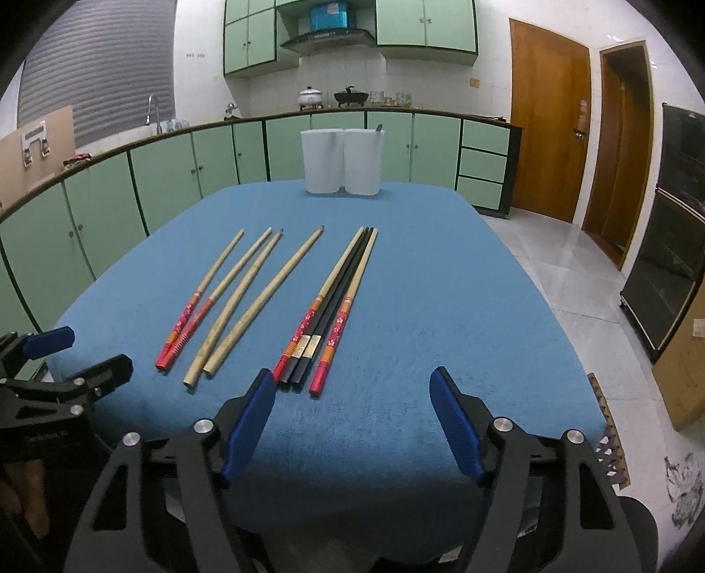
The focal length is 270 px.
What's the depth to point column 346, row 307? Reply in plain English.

Approximately 20.3cm.

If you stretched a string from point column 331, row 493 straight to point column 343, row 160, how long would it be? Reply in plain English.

About 48.5cm, straight-line.

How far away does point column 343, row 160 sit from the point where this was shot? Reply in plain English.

Roughly 44.5cm.

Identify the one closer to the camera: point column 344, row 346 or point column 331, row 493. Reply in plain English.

Point column 331, row 493 is nearer.

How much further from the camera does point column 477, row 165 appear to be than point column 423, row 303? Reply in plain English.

Estimated 148.7cm.

